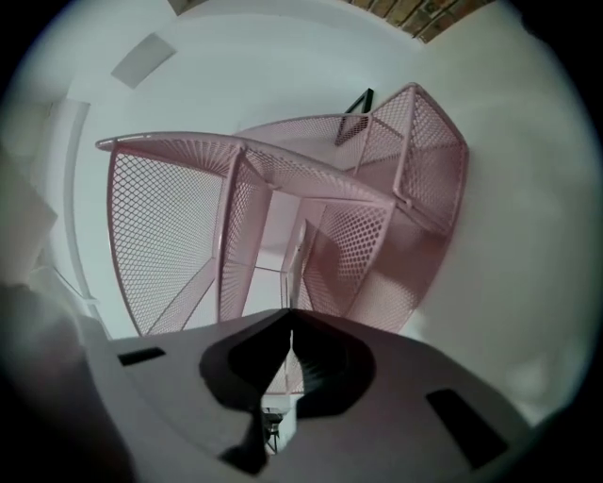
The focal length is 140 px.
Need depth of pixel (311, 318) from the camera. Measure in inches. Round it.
Pixel (311, 318) sits about 4 inches away.
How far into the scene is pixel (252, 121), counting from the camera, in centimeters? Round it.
Estimated at 32 centimeters.
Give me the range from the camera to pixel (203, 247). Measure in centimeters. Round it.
Somewhere near 40 centimeters.
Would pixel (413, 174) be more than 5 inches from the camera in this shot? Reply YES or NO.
NO
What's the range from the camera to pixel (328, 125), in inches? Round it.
Roughly 14 inches.
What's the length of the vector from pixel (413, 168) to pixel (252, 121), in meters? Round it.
It comes to 0.44 meters.
